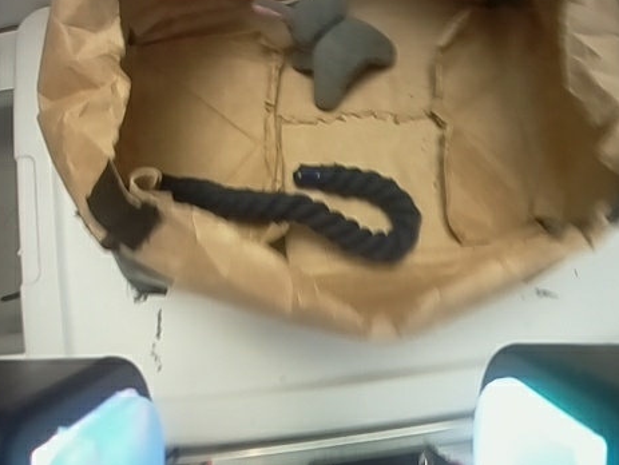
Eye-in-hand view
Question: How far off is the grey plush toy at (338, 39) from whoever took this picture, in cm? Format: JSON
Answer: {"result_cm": 25.9}

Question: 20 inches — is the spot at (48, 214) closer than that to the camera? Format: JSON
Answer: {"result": true}

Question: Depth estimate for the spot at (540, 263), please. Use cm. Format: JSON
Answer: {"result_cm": 14.8}

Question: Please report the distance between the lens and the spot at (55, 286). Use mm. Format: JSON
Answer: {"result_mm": 276}

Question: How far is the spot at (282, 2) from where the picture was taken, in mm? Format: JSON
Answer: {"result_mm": 260}

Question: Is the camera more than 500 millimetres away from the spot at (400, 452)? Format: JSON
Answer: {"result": false}

